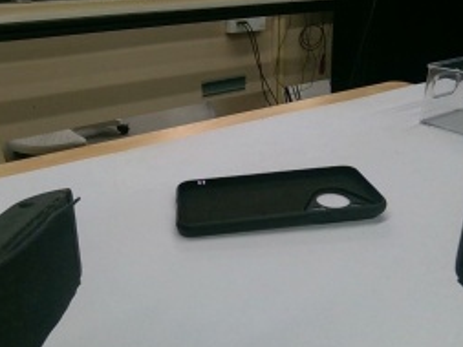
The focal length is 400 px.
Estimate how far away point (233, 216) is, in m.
0.320
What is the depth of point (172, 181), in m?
0.385
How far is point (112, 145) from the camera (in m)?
0.529
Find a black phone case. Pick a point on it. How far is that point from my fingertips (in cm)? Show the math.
Where the fingertips would meet: at (258, 205), depth ≈ 11.4 cm
Black phone case: at (235, 203), depth ≈ 33.8 cm
Forward = object depth − fingertip depth = 33.8 − 11.4 = 22.4 cm
Right of the fingertips ≈ 0.0 cm
Down from the fingertips ≈ 1.3 cm
Total distance = √(forward² + right² + down²) = √(22.4² + 0.0² + 1.3²) = 22.4 cm
